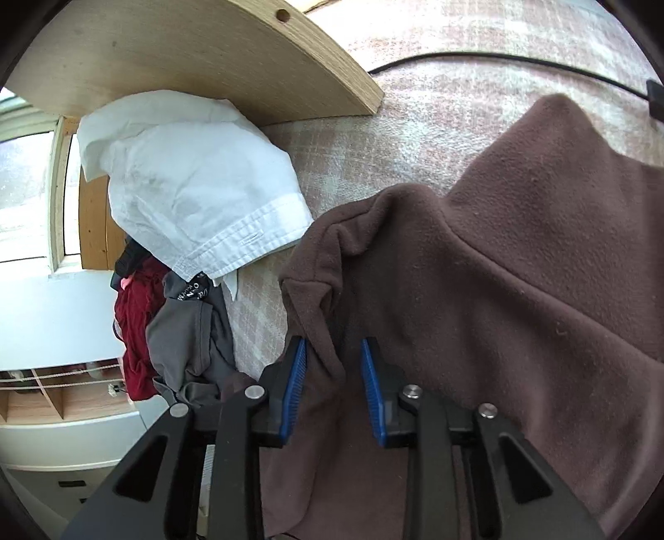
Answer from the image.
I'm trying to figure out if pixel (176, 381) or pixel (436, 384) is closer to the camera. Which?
pixel (436, 384)

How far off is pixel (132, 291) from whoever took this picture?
about 287 mm

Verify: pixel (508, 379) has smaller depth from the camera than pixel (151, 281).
yes

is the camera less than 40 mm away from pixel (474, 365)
no

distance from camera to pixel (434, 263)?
about 94 mm

